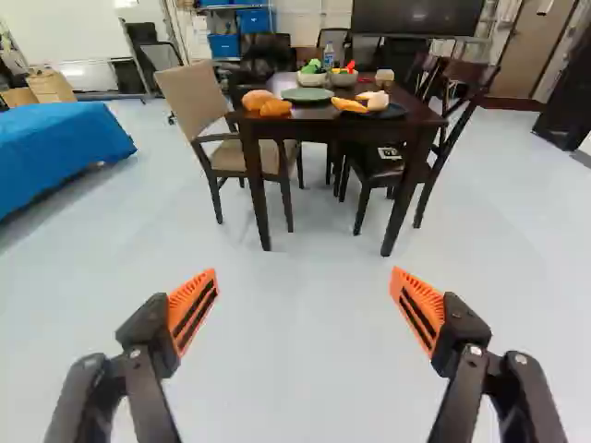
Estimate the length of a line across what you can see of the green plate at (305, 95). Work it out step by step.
Physical span ~ 24.1 cm
Edge pixels: (281, 95), (333, 95)
Span in pixels = 333 - 281 = 52 px
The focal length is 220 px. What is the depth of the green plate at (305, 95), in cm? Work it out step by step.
Depth = focal length * physical span / span in pixels = 220 * 24.1 / 52 = 102.0 cm
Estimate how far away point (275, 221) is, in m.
1.474
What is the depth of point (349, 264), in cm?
121.8
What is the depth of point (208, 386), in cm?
81.1
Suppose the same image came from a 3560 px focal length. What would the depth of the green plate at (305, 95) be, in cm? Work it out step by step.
Depth = focal length * physical span / span in pixels = 3560 * 24.1 / 52 = 1649.9 cm
